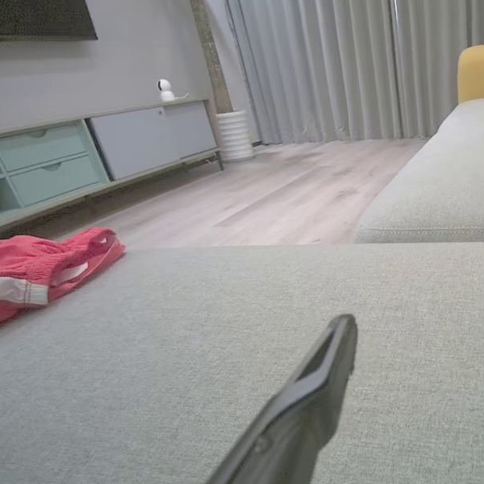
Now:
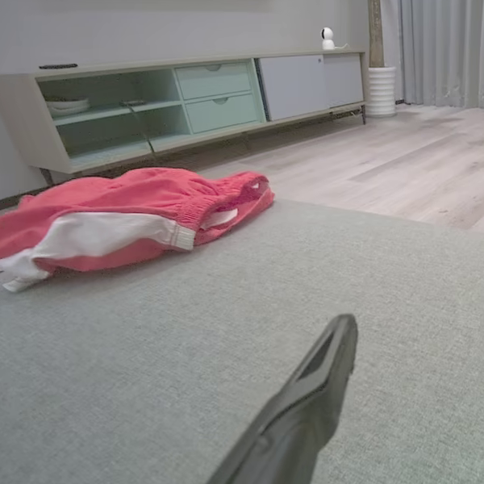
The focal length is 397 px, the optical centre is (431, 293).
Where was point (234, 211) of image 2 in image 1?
[84, 265]
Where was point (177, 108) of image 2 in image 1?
[1, 182]
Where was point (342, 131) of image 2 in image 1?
[198, 180]
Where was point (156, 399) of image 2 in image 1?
[36, 416]
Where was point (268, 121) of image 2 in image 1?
[111, 181]
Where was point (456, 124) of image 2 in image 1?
[319, 158]
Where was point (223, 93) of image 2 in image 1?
[54, 159]
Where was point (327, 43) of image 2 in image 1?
[166, 95]
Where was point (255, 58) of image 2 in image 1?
[85, 118]
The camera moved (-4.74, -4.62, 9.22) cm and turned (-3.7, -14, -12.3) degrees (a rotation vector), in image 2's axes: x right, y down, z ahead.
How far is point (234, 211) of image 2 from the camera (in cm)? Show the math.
Same point in image 1: (84, 265)
Lens distortion: too large to triangulate
Estimated depth ≈ 42.7 cm
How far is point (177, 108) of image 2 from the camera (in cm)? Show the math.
Same point in image 1: (1, 182)
Lens distortion: too large to triangulate
Estimated depth ≈ 183.1 cm
